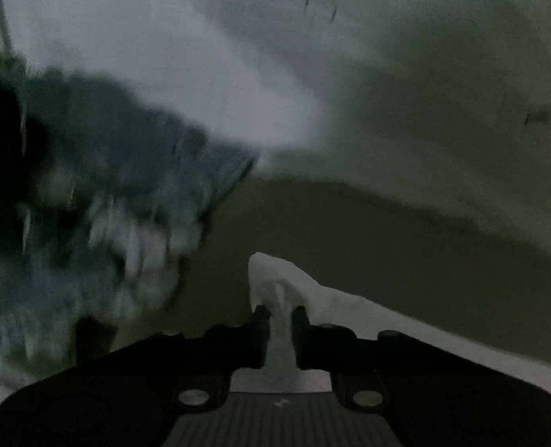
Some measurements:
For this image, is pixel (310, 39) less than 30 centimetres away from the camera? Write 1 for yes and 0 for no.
1
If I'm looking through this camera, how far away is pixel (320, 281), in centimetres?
20.5 centimetres
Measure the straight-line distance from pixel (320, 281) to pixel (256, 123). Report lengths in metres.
0.164 metres
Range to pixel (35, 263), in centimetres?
12.7 centimetres
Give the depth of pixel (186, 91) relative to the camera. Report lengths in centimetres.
27.9 centimetres
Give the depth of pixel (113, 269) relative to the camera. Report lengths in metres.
0.166 metres
